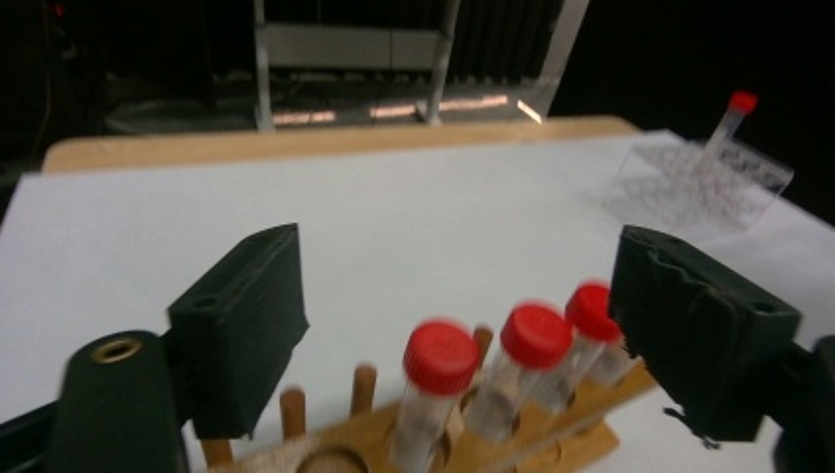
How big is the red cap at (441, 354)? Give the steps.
Actual size: about 2.1 cm
Edge pixels: (430, 390), (453, 321)
Size in pixels = sqrt((453 - 430)^2 + (390 - 321)^2) = 73 px
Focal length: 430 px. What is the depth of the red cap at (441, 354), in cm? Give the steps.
Depth = focal length * actual size / size in pixels = 430 * 2.1 / 73 = 12.4 cm
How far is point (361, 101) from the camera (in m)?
2.082
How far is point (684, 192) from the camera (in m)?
0.491
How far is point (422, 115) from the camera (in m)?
2.057
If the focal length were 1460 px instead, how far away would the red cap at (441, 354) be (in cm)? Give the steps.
Depth = focal length * actual size / size in pixels = 1460 * 2.1 / 73 = 42.0 cm
